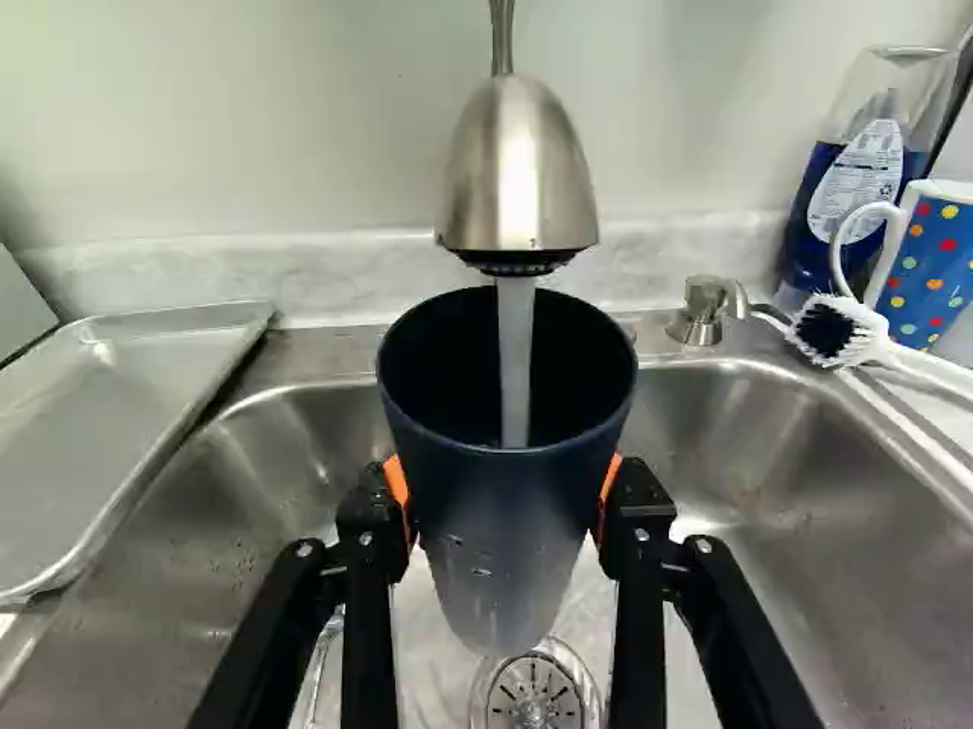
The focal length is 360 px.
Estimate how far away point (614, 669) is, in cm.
8.7
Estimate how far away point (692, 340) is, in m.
0.367
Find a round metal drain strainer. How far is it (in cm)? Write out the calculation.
Location: (538, 690)
Opposite edges: (473, 683), (595, 683)
Span in the image = 595 - 473 = 122 px
Physical span ≈ 10.9 cm
Depth = focal length × physical span / span in the image = 360 × 10.9 / 122 = 32.2 cm
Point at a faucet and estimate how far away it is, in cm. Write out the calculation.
Location: (710, 295)
Opposite edges: (698, 345), (725, 278)
Span in the image = √((725 - 698)² + (345 - 278)²) = 72 px
Physical span ≈ 6.7 cm
Depth = focal length × physical span / span in the image = 360 × 6.7 / 72 = 33.5 cm
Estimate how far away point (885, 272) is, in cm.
31.5
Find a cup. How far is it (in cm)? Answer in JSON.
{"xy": [914, 295], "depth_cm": 30.0}
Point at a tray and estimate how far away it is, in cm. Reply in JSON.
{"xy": [99, 403], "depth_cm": 31.8}
